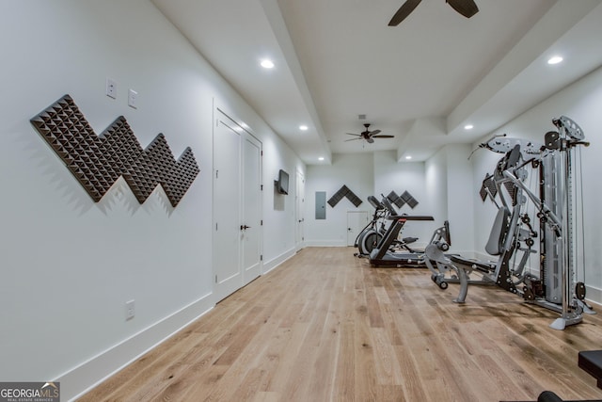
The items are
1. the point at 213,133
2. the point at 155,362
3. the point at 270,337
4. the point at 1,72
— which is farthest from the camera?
the point at 213,133

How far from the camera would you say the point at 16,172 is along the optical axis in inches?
53.8

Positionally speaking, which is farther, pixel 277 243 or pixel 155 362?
pixel 277 243

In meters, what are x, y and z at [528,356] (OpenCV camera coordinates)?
(1.66, 1.14, 2.12)

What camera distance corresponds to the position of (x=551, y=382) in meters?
1.77

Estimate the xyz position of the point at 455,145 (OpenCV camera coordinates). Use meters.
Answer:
(3.77, -1.35, 7.06)

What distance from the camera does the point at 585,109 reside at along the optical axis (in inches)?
139

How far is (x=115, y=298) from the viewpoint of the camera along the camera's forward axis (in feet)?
6.29

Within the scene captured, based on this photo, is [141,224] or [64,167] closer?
[64,167]

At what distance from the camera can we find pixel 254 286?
171 inches

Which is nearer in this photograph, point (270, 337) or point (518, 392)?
point (518, 392)

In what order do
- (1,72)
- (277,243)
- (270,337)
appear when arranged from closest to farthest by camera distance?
(1,72)
(270,337)
(277,243)

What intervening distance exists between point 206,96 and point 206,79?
19 centimetres

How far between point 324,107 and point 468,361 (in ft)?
16.1

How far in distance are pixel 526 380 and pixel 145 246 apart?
108 inches

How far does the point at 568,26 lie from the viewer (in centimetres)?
265

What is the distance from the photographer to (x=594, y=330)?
2559mm

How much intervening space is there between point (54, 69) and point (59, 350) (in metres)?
1.50

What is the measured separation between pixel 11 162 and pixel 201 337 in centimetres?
184

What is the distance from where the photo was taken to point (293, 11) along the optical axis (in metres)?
2.97

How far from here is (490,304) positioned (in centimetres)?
340

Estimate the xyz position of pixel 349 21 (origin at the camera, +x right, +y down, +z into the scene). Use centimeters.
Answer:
(52, -194, 312)

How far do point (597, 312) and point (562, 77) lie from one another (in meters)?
2.73
